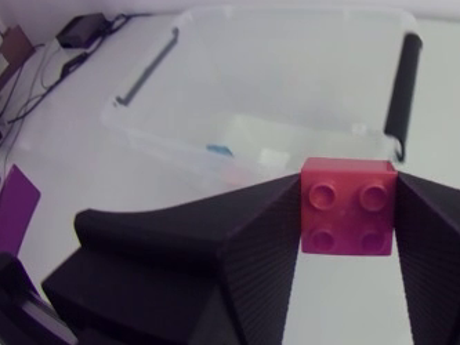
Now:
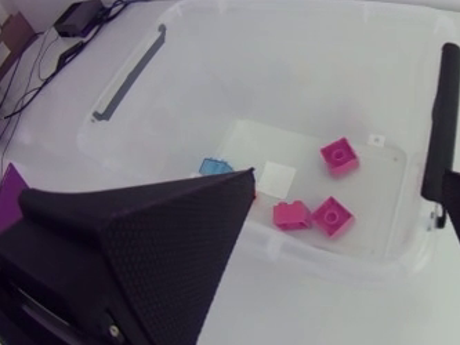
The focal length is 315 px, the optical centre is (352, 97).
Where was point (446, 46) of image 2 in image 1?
[408, 36]
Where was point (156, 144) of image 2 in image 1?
[168, 130]
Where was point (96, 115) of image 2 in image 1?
[118, 99]
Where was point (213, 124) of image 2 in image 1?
[216, 118]
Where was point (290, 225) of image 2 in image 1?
hidden
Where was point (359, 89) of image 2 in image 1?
[342, 80]
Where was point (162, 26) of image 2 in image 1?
[175, 29]
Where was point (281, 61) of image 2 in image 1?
[276, 58]
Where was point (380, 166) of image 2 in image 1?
[363, 150]
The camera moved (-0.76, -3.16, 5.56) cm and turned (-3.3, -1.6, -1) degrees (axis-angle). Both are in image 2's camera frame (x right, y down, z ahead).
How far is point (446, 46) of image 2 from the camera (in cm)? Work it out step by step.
Same point in image 1: (408, 36)
Lens distortion: too large to triangulate
Depth by eye: about 18.9 cm
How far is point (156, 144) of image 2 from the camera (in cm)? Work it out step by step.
Same point in image 1: (168, 130)
Lens distortion: too large to triangulate
Depth by eye: about 27.4 cm
